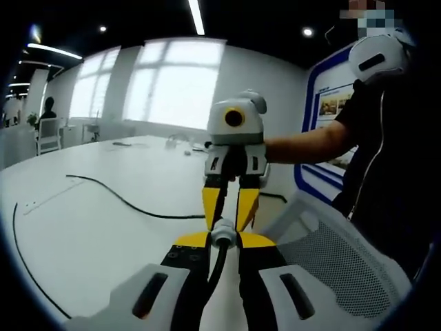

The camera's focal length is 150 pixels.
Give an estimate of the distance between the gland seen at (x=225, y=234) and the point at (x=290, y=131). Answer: Roughly 2.53 m
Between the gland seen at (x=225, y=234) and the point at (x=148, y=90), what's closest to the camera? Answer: The gland seen at (x=225, y=234)
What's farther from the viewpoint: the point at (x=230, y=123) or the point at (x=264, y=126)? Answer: The point at (x=264, y=126)
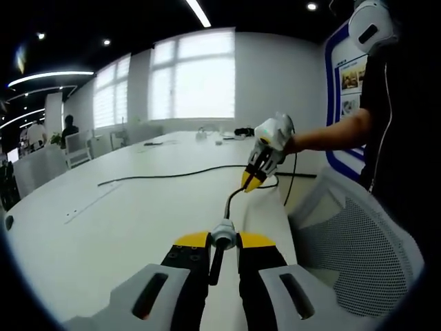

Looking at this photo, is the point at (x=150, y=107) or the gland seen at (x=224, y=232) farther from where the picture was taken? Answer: The point at (x=150, y=107)
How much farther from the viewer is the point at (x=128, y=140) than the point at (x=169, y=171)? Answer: Roughly 2.22 m
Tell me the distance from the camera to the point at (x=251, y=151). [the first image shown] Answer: Roughly 0.20 m
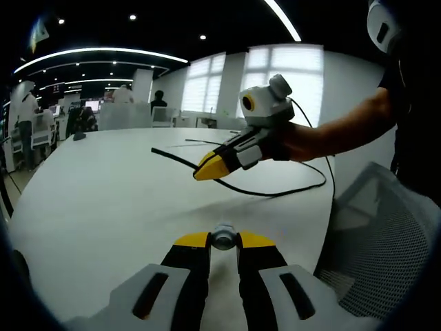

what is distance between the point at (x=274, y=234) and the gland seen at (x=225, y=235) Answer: Roughly 0.12 m
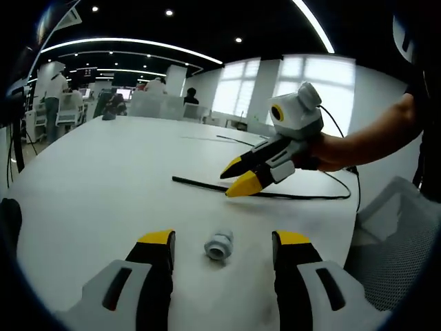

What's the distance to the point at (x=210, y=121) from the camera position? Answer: Roughly 3.92 m
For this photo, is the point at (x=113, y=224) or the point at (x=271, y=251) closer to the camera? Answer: The point at (x=113, y=224)
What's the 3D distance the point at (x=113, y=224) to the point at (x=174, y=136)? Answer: Roughly 0.47 m
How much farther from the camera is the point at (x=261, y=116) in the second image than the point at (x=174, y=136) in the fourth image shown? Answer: 1.65 m
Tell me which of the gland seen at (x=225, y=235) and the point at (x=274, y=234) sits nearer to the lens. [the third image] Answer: The gland seen at (x=225, y=235)
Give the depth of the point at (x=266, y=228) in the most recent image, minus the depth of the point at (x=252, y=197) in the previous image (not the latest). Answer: -0.12 m
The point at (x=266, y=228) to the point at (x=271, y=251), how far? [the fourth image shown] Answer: Roughly 0.04 m
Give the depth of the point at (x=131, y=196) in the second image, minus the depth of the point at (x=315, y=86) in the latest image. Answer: -1.62 m
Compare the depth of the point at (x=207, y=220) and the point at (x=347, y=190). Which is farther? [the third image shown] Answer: The point at (x=347, y=190)
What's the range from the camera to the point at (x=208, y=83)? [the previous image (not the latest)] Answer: Roughly 3.55 m
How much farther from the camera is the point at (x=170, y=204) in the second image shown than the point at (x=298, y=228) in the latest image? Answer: 0.21 m
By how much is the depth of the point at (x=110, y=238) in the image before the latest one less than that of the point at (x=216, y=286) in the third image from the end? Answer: 0.04 m
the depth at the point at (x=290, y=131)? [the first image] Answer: Roughly 2.26 m
